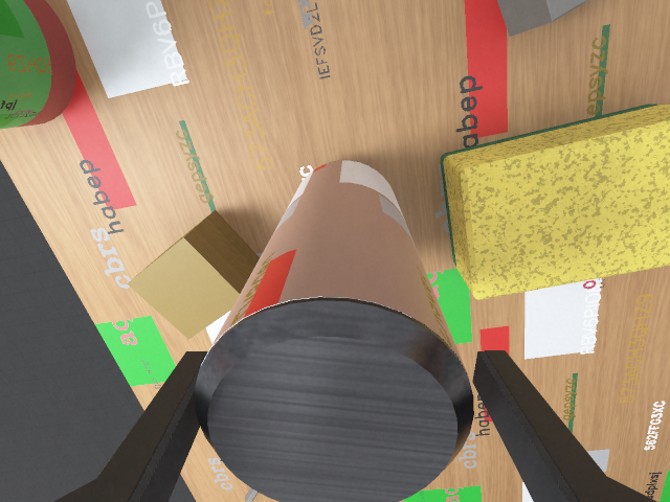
How far apart are the jaw tips and the sponge at [561, 203]?
Answer: 112 millimeters
need to line the fingers up with the block at [198, 276], which way, left or right?
Answer: left
How far left or right should I steer the arm to line up with the spot at [655, 117]?
Answer: right: 120 millimeters
side-to-side offset of the spot at [160, 328] from fingertips
Answer: left: 112 millimeters
What is the current distance between the fingertips and the can?
Answer: 35 millimeters
